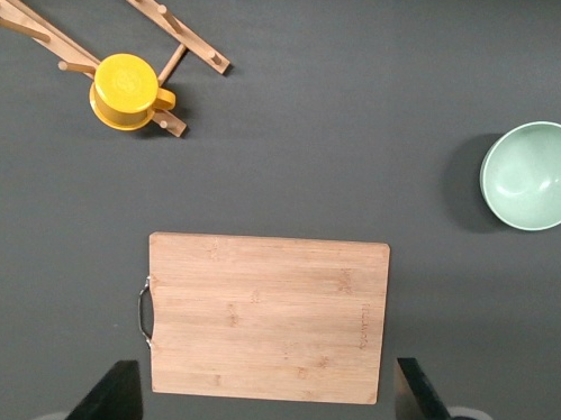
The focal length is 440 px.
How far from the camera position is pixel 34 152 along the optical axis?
608 millimetres

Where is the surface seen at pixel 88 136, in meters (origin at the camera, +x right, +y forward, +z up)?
(-0.260, 0.601, 0.100)

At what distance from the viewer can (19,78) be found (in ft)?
1.954

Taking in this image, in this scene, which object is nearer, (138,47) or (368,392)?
(138,47)

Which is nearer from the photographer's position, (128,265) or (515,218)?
(515,218)

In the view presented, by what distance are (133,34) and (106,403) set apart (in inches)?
21.84

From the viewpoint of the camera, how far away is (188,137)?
59.4cm

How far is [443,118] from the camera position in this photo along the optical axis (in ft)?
1.879

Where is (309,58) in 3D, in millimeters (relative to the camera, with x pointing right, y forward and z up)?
(39, 572, 197)

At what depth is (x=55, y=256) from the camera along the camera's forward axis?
2.058 ft

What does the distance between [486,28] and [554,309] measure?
1.309 ft

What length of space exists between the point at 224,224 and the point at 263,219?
0.181 feet

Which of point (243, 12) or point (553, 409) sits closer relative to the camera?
point (243, 12)

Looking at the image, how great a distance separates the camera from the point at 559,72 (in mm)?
557

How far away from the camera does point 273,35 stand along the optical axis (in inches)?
22.48

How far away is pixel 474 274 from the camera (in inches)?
23.57

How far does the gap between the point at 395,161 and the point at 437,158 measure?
58mm

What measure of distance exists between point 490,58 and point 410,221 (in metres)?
0.236

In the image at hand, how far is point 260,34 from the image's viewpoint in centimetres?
57.2

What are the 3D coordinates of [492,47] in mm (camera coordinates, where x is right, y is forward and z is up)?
(276, 557, 211)

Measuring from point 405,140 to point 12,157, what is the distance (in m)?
0.536
